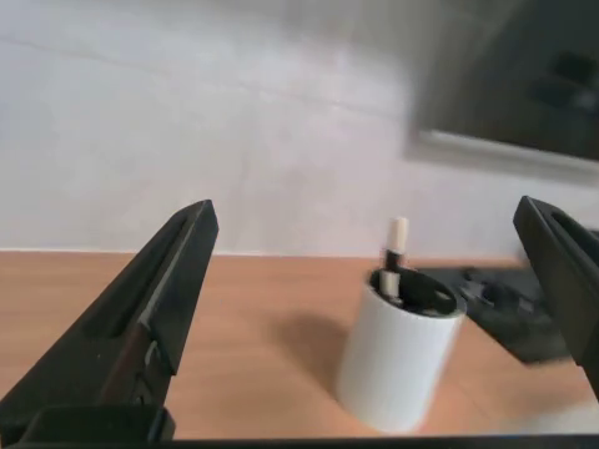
Query: Range to pixel (307, 420)? Give it in mm.
Result: 582 millimeters
Query: Pixel (559, 39) and pixel (466, 75): which of them is farther from the lens?
Result: Pixel (466, 75)
Query: Pixel (512, 281) further away than pixel (15, 61)? (yes/no)
Result: Yes
Query: Say the depth of pixel (257, 104). Give it in mm.
Result: 940 millimeters
